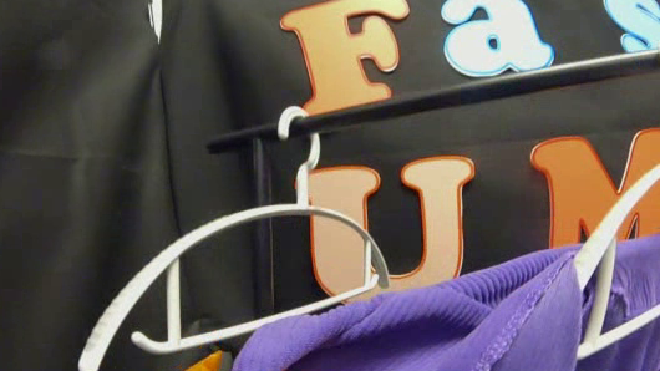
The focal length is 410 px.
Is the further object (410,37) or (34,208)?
(410,37)

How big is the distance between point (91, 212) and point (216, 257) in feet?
0.96

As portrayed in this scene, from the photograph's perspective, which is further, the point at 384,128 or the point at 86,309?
the point at 384,128

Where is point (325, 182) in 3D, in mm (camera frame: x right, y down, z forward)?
(-7, -6, 694)

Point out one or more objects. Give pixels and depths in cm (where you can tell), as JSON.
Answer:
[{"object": "black rail", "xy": [503, 85], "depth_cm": 24.5}, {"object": "garment", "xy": [503, 360]}]

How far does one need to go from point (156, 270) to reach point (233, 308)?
0.61m

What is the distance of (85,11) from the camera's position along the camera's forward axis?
551 mm

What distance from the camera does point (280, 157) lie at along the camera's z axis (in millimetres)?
754

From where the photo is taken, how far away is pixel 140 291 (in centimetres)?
16.1

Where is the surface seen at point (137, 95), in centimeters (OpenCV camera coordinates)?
(-37.1, -20.1, 69.3)

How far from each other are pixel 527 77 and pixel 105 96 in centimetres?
63.1

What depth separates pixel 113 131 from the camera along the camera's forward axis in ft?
1.95

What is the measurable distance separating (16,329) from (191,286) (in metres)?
0.41

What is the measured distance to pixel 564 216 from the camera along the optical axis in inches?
23.79

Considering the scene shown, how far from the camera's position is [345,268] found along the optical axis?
70.5 centimetres

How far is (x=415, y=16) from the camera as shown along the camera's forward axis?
715 mm

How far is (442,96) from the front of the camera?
0.26 metres
